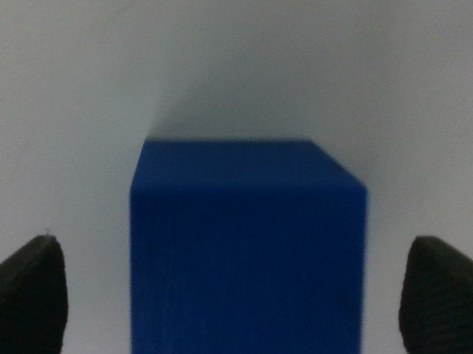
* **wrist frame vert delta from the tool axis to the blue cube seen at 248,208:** 1.8 centimetres up
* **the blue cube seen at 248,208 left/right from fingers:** 0.3 centimetres right
